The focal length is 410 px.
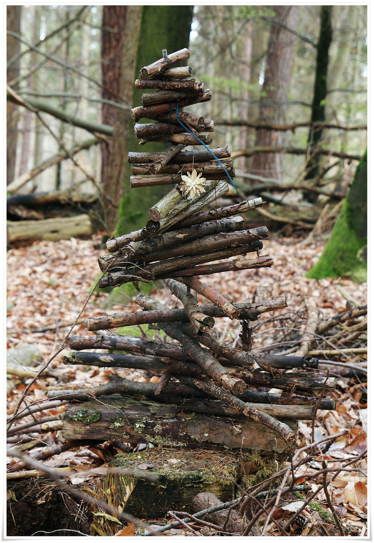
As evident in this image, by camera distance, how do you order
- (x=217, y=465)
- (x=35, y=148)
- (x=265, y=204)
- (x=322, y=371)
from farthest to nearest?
(x=35, y=148)
(x=265, y=204)
(x=322, y=371)
(x=217, y=465)

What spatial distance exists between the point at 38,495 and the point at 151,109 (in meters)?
3.15

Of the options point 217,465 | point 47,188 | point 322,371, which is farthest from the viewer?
point 47,188

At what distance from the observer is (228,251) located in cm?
317

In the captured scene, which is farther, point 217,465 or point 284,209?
point 284,209

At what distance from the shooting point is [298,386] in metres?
3.18

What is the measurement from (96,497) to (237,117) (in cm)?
1741

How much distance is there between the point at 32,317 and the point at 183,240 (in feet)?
16.3

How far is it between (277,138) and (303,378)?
35.0 feet

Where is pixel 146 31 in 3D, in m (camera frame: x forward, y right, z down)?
(6.52, -0.66, -3.85)

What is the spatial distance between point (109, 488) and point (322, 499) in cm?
174

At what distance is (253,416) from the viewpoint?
275cm

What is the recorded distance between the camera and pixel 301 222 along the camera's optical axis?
1041 centimetres

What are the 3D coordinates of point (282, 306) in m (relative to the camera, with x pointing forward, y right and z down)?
(3.06, 0.72, 0.26)

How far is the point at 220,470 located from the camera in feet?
9.54

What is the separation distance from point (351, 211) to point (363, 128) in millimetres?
4453

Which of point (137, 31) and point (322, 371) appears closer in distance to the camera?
point (322, 371)

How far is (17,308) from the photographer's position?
24.4 feet

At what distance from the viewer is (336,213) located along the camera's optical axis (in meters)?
9.95

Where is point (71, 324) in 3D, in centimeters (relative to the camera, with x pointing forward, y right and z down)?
(633, -181, 83)

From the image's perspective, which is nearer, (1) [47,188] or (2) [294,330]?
(2) [294,330]

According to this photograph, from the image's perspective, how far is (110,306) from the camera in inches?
262

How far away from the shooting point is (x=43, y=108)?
34.7 ft
